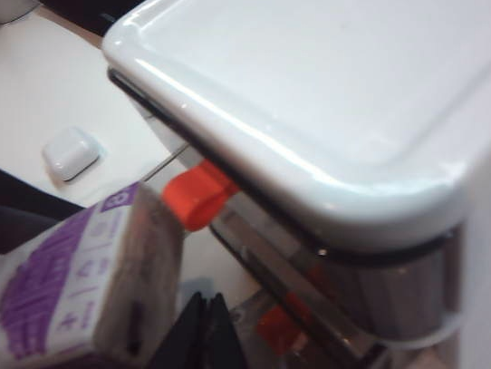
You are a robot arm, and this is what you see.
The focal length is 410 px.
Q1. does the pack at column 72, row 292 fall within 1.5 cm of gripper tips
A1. No.

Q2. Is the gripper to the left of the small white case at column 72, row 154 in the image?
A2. No.

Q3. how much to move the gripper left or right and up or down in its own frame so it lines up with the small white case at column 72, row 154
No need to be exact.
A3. Left 6 in, down 4 in.

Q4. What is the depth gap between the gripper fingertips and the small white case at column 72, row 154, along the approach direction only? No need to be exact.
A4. Approx. 10 in.

